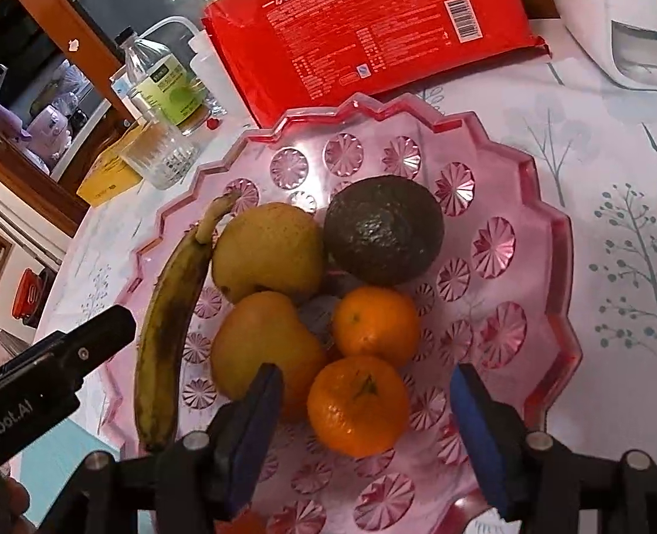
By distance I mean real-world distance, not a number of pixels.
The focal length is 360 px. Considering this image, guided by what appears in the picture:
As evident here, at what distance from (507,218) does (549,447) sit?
0.356 ft

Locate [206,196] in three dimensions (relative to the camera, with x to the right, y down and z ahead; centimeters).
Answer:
(-9.4, -5.4, 25.9)

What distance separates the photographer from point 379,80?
27.9 cm

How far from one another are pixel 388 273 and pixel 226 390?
97 mm

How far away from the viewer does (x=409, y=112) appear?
0.191m

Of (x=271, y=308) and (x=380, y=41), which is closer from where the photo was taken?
(x=271, y=308)

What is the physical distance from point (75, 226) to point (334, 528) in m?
1.396

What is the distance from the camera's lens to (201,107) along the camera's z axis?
47.7 cm

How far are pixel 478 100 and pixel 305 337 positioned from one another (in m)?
0.245

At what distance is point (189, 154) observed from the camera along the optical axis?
426 millimetres

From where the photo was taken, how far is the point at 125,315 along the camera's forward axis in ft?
0.484

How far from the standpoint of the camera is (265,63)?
0.278 m

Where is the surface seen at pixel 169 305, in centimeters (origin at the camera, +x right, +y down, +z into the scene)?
(-9.6, 2.2, 20.0)

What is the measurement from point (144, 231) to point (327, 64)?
0.291 meters

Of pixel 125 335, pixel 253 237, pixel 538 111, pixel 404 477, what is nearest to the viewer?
pixel 404 477

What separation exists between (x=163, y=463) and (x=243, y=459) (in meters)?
0.019

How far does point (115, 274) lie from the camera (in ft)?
1.288

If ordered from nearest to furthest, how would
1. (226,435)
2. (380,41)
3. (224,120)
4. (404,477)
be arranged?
(226,435), (404,477), (380,41), (224,120)

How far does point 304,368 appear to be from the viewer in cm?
15.8

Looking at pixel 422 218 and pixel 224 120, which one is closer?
pixel 422 218

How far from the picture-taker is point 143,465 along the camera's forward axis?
0.069m

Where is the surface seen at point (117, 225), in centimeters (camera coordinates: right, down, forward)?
(-31.3, -6.2, 46.1)
